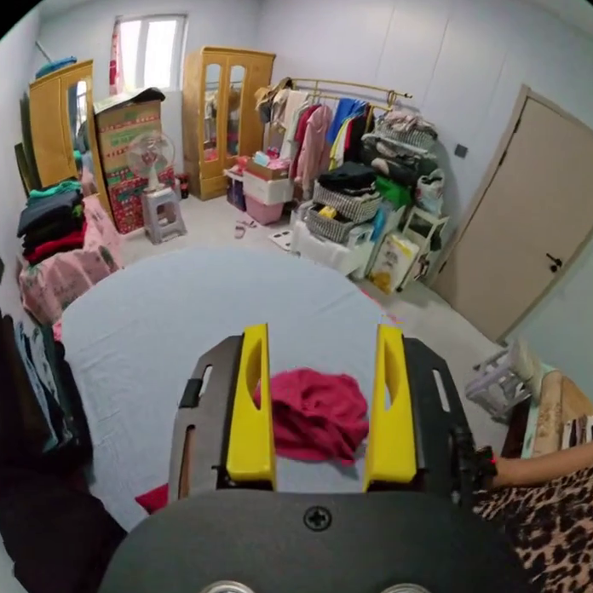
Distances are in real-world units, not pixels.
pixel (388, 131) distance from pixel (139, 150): 2.28 metres.
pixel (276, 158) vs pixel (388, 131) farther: Pixel (276, 158).
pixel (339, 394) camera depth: 0.60 metres.
